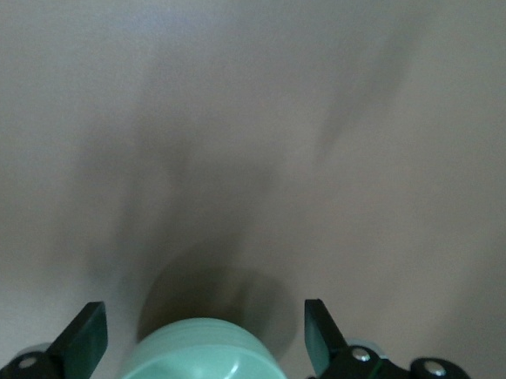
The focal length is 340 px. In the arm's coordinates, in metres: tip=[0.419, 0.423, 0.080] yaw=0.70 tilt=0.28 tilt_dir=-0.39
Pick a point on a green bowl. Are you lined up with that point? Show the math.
Green bowl: pixel (173, 367)
Where the gripper would land: (197, 225)
Gap right in the image ≈ -0.024 m
Gap up in the image ≈ -0.111 m
Image right, in the arm's axes = (cos(yaw), sin(yaw)) = (cos(0.70), sin(0.70)) = (0.765, 0.644)
Image up, in the arm's axes = (-sin(yaw), cos(yaw)) = (-0.644, 0.765)
Move = gap right × image right + gap up × image up = -0.024 × (0.765, 0.644) + (-0.111) × (-0.644, 0.765) = (0.053, -0.100) m
New position = tip + move = (0.419, 0.423) + (0.053, -0.100) = (0.472, 0.323) m
Distance to move = √(0.053² + (-0.100)²) = 0.113 m
Lined up (within 0.02 m)? 0.113 ≥ 0.02, so no
